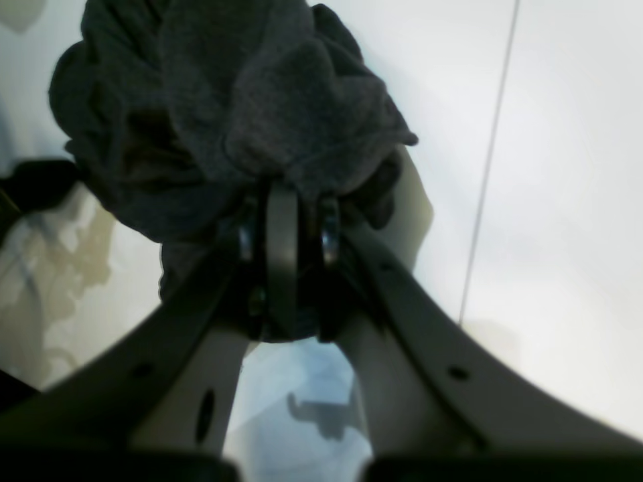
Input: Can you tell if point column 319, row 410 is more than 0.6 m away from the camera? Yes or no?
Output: No
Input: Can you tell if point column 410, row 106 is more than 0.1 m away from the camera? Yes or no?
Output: Yes
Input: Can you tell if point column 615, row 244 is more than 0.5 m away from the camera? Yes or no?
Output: No
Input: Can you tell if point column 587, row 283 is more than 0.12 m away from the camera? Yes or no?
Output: Yes
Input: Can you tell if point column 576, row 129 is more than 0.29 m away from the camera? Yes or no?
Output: No
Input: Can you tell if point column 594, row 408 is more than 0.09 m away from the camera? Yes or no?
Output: Yes
